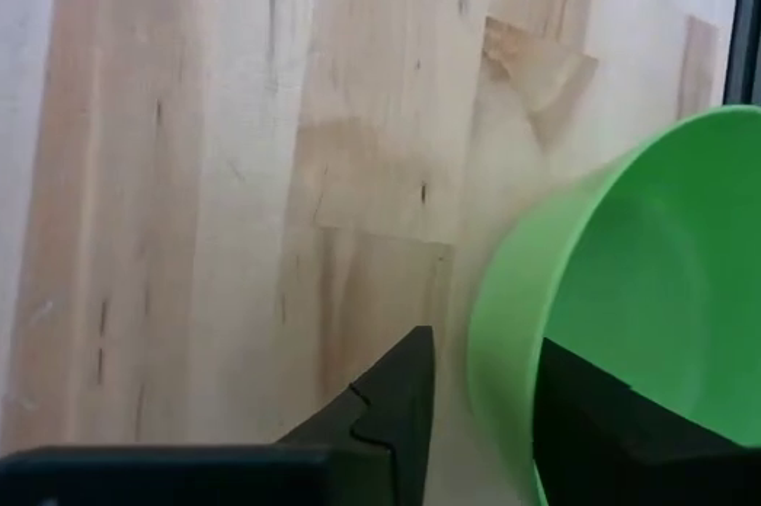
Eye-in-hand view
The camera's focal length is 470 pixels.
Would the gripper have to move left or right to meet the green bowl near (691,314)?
right

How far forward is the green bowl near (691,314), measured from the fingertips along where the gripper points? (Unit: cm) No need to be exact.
4cm

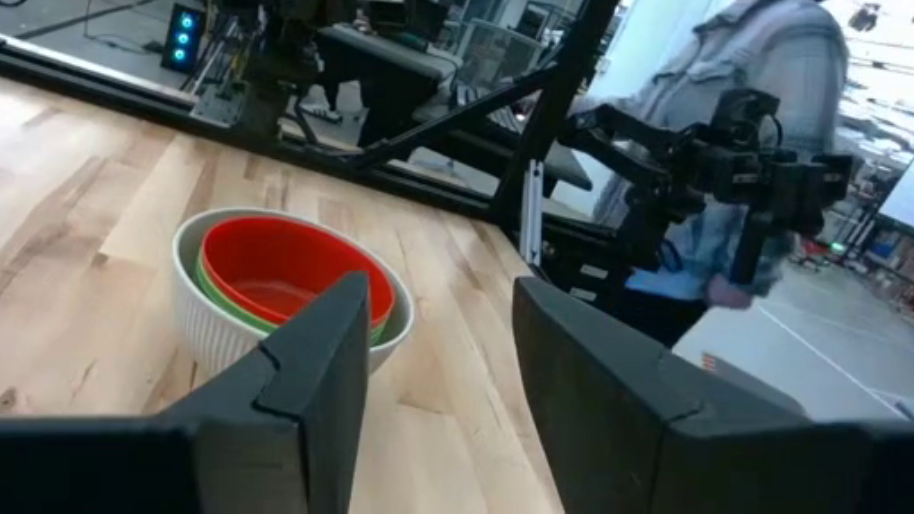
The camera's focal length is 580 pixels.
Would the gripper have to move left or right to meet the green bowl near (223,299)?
left

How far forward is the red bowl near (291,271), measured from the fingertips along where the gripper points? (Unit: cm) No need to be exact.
27cm

